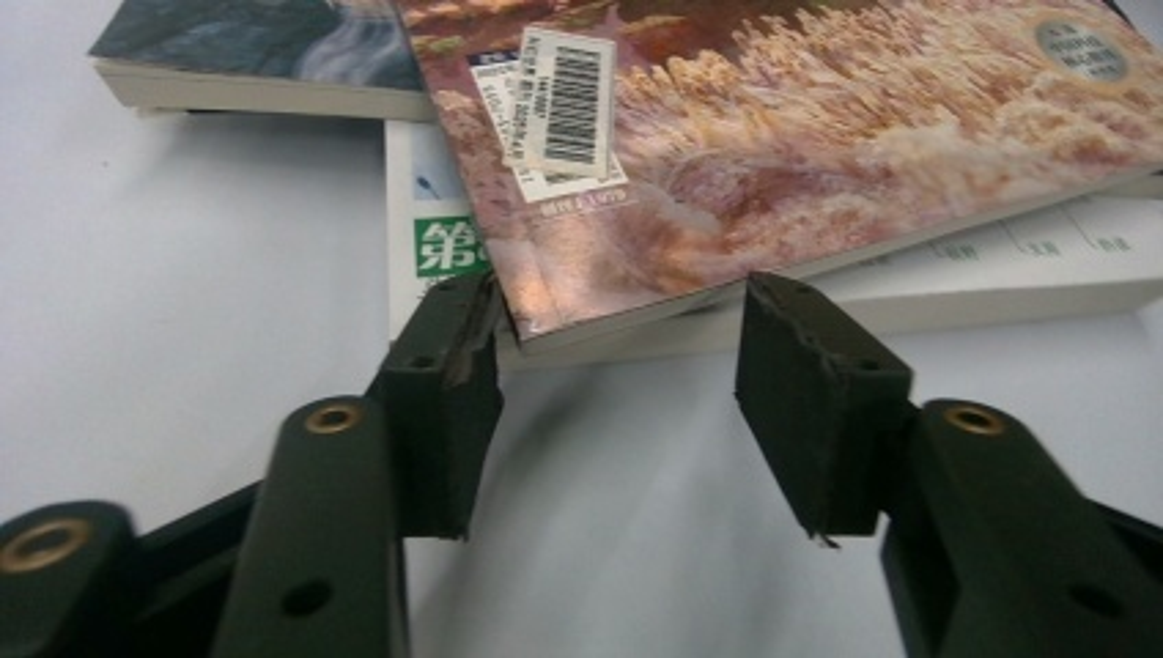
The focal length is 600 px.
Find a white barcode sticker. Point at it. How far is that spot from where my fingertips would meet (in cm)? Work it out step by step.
Where the fingertips would meet: at (633, 338), depth ≈ 11.2 cm
White barcode sticker: at (563, 108), depth ≈ 11.7 cm
Forward = object depth - fingertip depth = 11.7 - 11.2 = 0.5 cm
Right of the fingertips ≈ -1.3 cm
Down from the fingertips ≈ -4.5 cm
Total distance = √(forward² + right² + down²) = √(0.5² + (-1.3)² + (-4.5)²) = 4.7 cm
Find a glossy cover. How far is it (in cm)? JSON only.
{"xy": [840, 127], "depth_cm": 12.5}
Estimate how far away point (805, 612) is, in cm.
10.6
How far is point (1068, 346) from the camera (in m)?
0.14
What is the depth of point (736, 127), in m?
0.12
